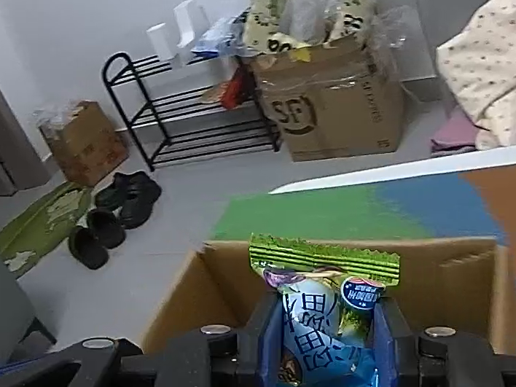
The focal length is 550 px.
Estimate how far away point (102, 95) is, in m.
2.286
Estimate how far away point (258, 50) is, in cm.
164.3
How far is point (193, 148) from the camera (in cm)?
223.0
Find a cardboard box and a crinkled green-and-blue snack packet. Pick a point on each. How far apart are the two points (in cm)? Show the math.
Cardboard box: pixel (336, 101), depth ≈ 169.1 cm
Crinkled green-and-blue snack packet: pixel (327, 286), depth ≈ 13.8 cm
Gap in the image plane ≈ 26.2 cm
Depth gap = 169.1 - 13.8 = 155.3 cm
Straight-line distance = sqrt(gap in the image plane^2 + depth gap^2) = sqrt(26.2^2 + 155.3^2) = 157.5 cm
